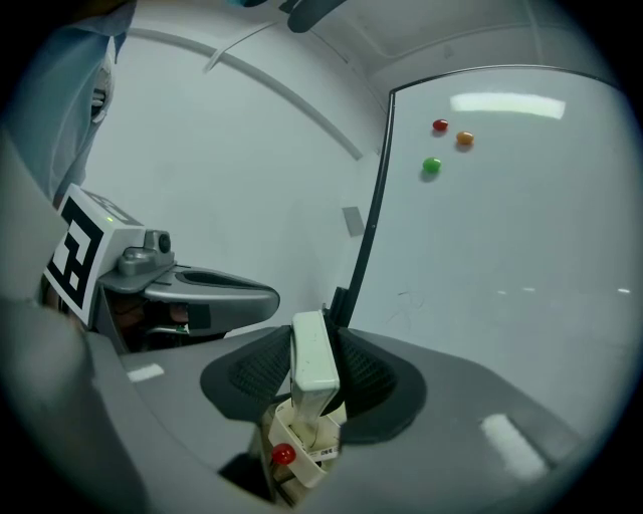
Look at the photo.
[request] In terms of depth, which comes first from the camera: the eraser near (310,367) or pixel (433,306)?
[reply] The eraser near (310,367) is closer to the camera.
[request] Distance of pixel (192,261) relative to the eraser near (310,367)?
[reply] Just about 74.8 centimeters.
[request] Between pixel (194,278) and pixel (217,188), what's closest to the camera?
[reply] Going with pixel (194,278).
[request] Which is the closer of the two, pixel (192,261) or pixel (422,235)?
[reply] pixel (422,235)
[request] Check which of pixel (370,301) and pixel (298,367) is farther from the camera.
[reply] The farther one is pixel (370,301).
